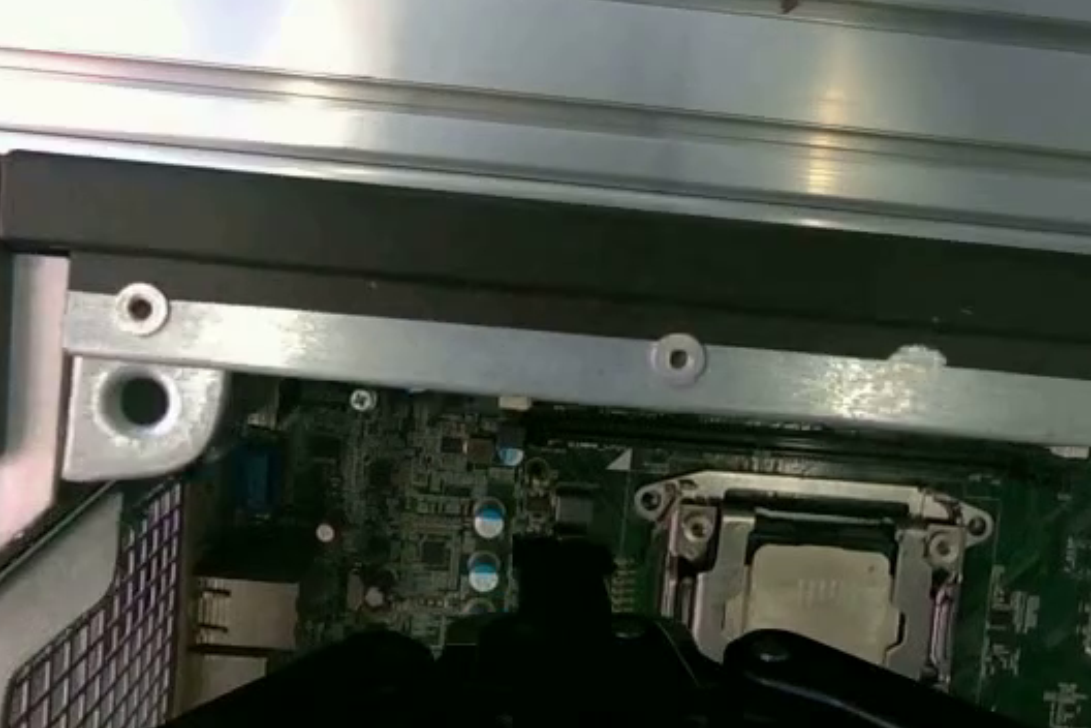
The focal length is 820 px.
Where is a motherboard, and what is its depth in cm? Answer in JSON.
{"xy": [1015, 563], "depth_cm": 23.5}
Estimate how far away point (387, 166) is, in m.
0.249
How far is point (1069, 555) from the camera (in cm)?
23.6
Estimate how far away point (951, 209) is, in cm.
25.4
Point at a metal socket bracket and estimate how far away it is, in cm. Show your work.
Location: (143, 422)
Edges: (69, 418), (216, 431)
Span in the image = √((216 − 69)² + (431 − 418)²) = 148 px
True span ≈ 1.4 cm
Distance from the camera = focal length × true span / span in the image = 820 × 1.4 / 148 = 7.8 cm
